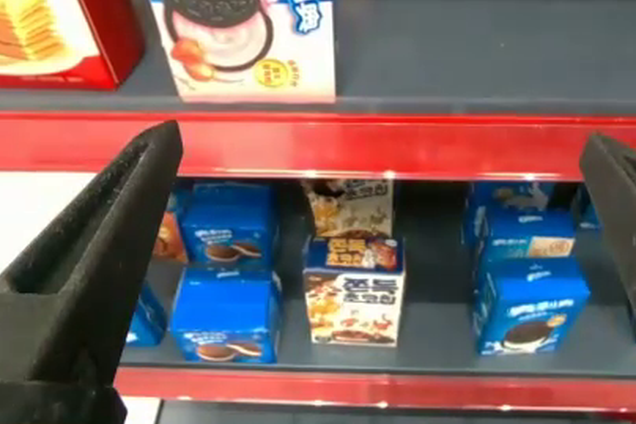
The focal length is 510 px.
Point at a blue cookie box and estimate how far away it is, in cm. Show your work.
Pixel: (230, 216)
Endpoints: (181, 226), (276, 226)
Size in pixels = 276 − 181 = 95 px
True size ≈ 11.6 cm
Depth = focal length × true size ÷ size in pixels = 510 × 11.6 ÷ 95 = 62.3 cm
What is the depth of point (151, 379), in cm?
60.5
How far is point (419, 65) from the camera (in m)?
0.270
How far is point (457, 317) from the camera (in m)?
0.643
